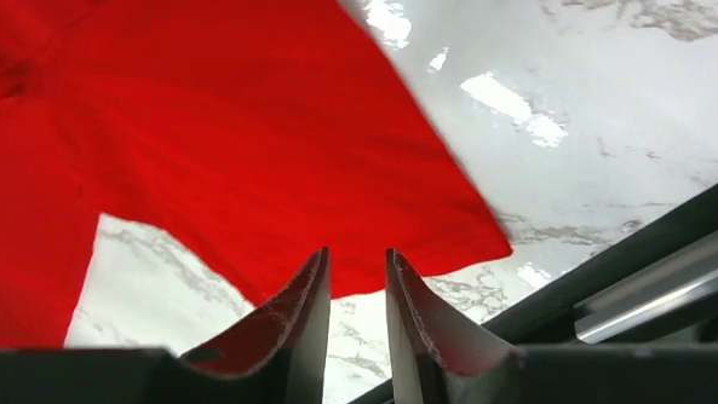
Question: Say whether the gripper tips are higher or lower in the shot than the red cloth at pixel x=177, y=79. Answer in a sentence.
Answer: The gripper tips are lower in the shot.

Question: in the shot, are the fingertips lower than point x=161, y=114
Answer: Yes.

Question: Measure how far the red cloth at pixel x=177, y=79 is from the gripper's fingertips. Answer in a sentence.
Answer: The straight-line distance between the gripper tips and the red cloth is 4.3 in.

